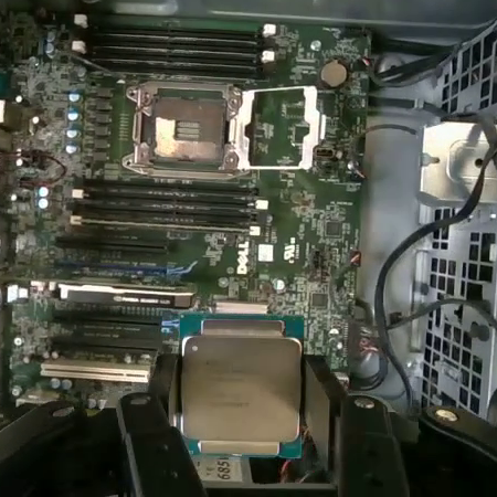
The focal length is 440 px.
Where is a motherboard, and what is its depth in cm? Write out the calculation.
Position in the image: (188, 168)
Edge pixels: (8, 208), (358, 222)
Size in the image = √((358 − 8)² + (222 − 208)²) = 350 px
Actual size ≈ 28.6 cm
Distance from the camera = focal length × actual size ÷ size in the image = 440 × 28.6 ÷ 350 = 36.0 cm
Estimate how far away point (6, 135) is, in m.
0.343
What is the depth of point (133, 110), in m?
0.352
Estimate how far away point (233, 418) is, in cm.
15.7
